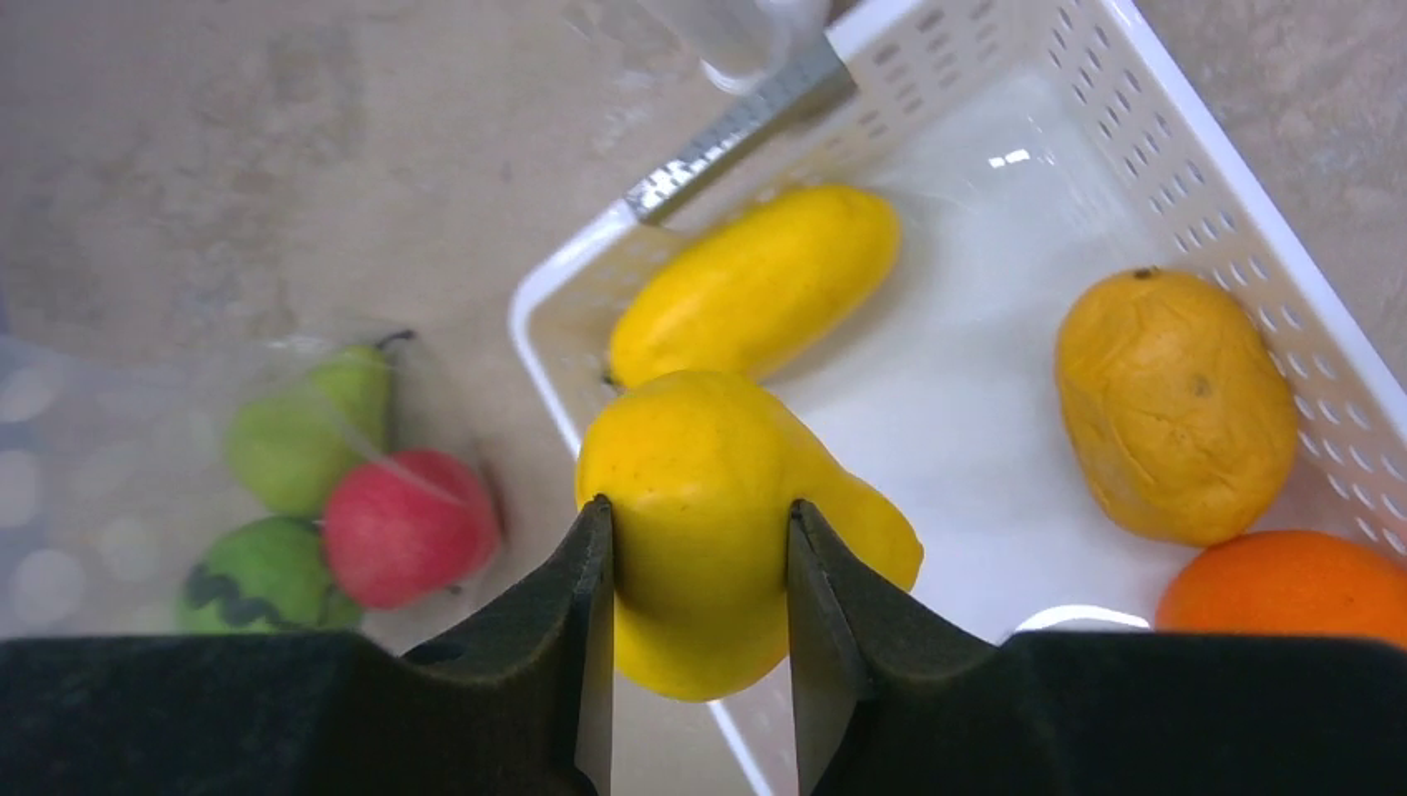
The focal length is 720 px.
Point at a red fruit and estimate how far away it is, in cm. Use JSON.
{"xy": [407, 518], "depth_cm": 31.3}
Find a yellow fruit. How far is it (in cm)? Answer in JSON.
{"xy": [1175, 390], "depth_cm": 19.9}
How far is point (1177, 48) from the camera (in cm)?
24.4
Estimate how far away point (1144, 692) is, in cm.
3.3
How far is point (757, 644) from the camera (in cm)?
14.4
